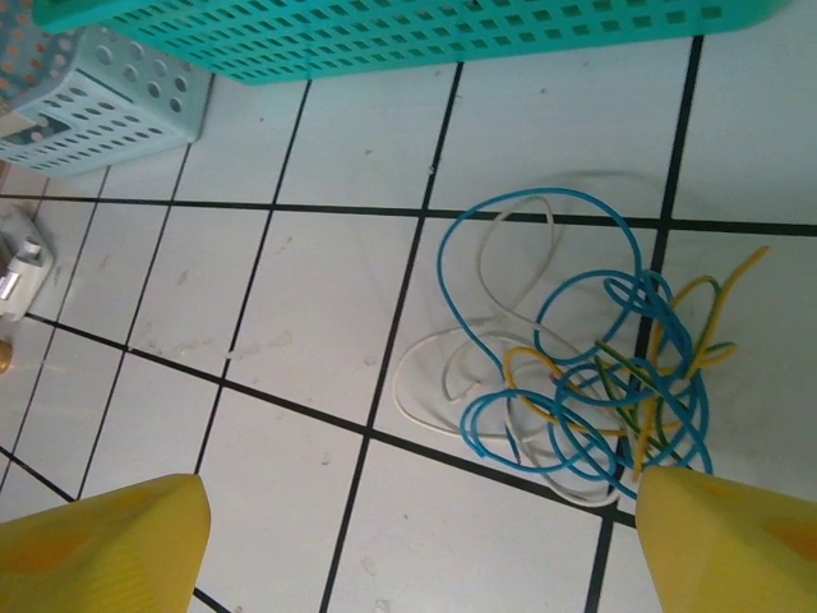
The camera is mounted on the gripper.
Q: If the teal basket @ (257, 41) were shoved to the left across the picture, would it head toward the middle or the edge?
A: the edge
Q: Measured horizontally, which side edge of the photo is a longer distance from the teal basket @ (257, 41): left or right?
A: right
